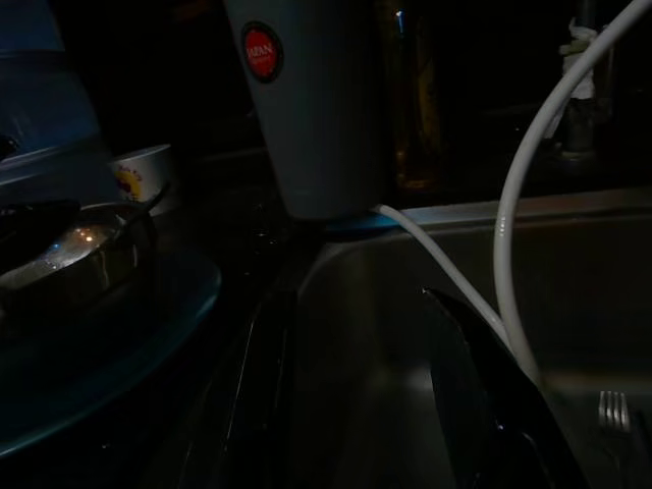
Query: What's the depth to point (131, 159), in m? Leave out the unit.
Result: 0.537
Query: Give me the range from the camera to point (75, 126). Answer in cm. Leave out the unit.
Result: 54.2
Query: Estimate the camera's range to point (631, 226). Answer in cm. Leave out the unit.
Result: 36.5
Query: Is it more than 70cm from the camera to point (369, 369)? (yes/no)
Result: no
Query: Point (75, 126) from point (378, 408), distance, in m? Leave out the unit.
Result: 0.521
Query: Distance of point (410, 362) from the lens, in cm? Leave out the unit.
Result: 46.7
